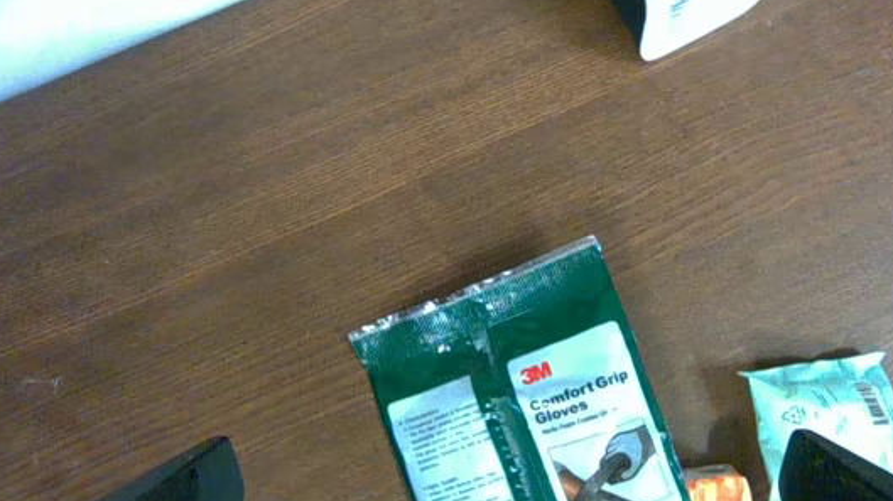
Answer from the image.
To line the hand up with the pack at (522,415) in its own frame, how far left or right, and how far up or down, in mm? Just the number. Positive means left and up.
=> [-4, -113]
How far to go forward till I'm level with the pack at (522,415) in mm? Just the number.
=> 143
